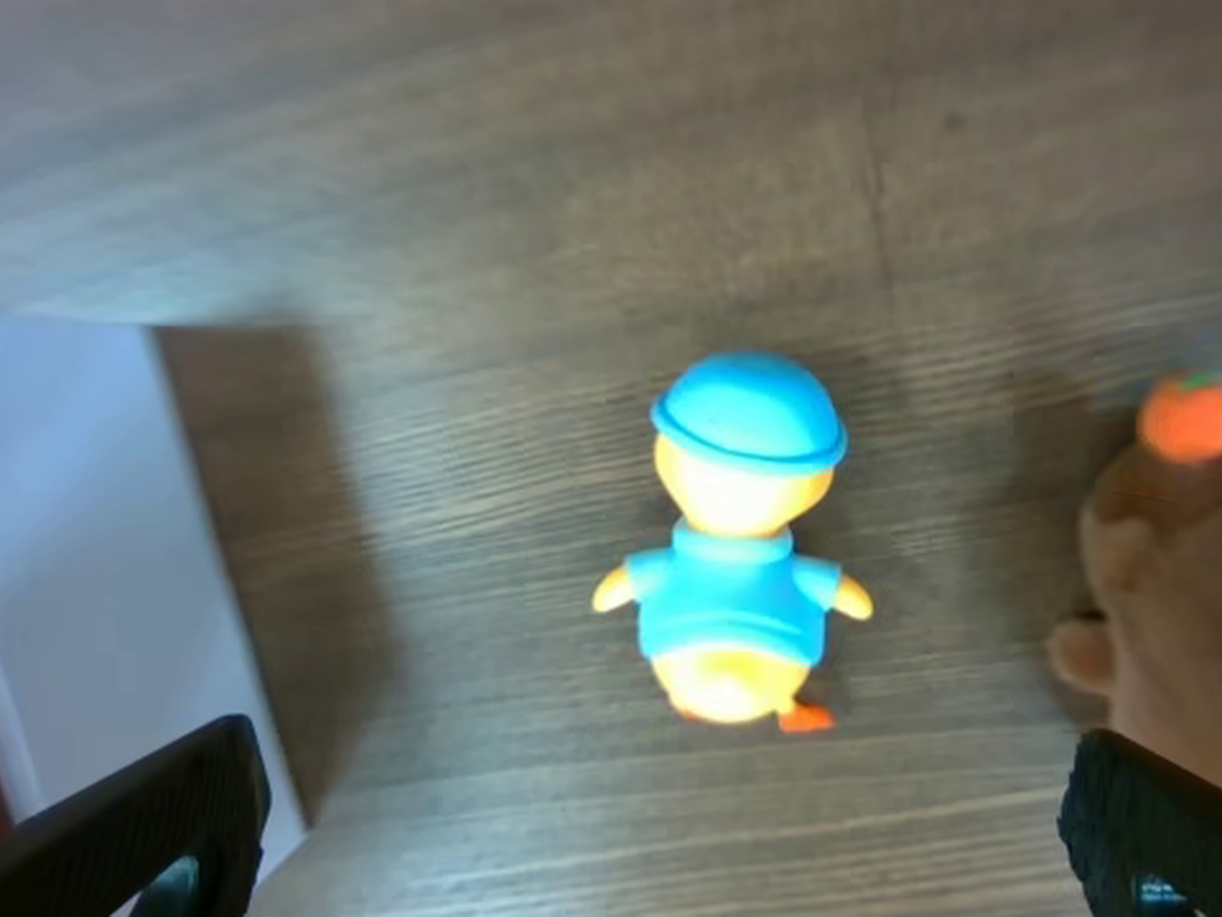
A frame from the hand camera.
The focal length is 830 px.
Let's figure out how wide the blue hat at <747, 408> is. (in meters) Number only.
0.031
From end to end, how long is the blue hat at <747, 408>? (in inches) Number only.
1.9
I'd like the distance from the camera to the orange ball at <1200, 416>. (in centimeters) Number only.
19.9
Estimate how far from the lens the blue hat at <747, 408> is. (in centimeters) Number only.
21.6
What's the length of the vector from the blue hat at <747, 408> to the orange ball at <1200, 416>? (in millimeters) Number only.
110
